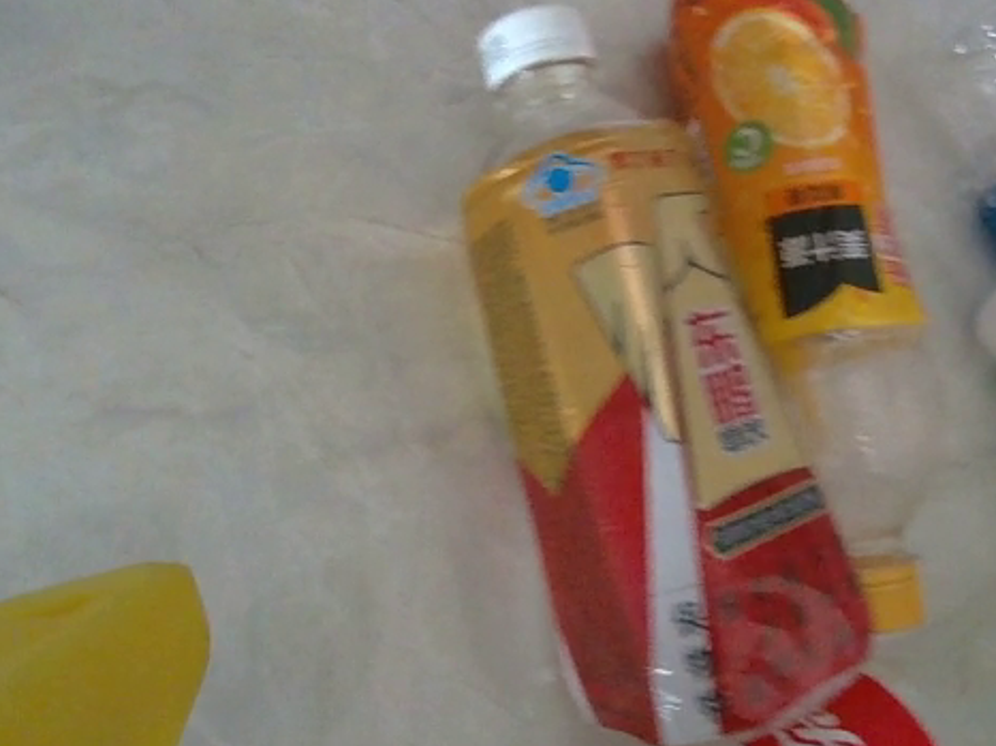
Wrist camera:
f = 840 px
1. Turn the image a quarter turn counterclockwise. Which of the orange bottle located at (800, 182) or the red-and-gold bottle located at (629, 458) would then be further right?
The red-and-gold bottle
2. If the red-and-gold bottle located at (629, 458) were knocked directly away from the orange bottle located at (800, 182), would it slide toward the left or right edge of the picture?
Left
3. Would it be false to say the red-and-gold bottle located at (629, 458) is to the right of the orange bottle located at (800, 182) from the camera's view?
Yes
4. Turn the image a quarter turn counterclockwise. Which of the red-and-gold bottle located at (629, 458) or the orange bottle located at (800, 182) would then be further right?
The red-and-gold bottle
